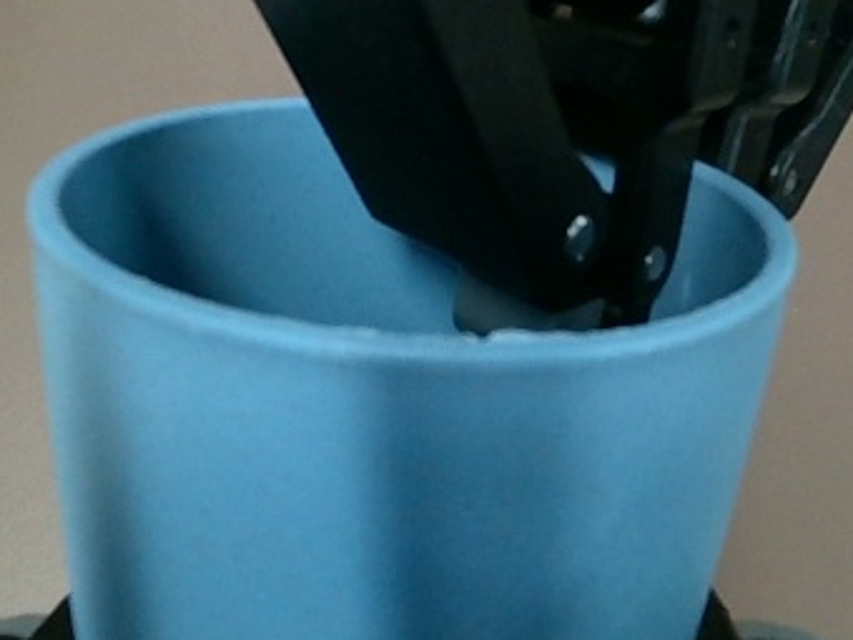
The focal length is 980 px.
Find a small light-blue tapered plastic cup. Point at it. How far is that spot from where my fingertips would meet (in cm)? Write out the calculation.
Where the fingertips would meet: pixel (408, 546), depth ≈ 16.4 cm
Small light-blue tapered plastic cup: pixel (375, 538), depth ≈ 8.3 cm
Ahead = object depth − fingertip depth = 8.3 − 16.4 = -8.1 cm
Right of the fingertips ≈ 0.2 cm
Down from the fingertips ≈ -3.1 cm
Total distance = √(ahead² + right² + down²) = √((-8.1)² + 0.2² + (-3.1)²) = 8.7 cm
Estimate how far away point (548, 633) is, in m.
0.091
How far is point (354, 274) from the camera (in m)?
0.140
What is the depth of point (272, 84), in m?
0.546
